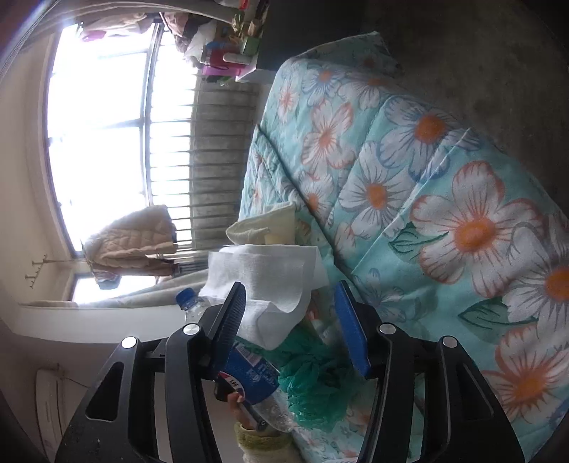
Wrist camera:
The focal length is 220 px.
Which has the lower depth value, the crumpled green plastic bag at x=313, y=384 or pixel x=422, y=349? pixel x=422, y=349
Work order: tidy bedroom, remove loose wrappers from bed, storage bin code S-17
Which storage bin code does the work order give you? S-17
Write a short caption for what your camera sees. Clutter on a flower-patterned bed
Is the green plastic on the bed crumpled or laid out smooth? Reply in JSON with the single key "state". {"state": "crumpled"}
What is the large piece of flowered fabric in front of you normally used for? It is normally used to cover a bed.
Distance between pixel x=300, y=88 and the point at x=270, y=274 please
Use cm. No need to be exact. around 20 centimetres
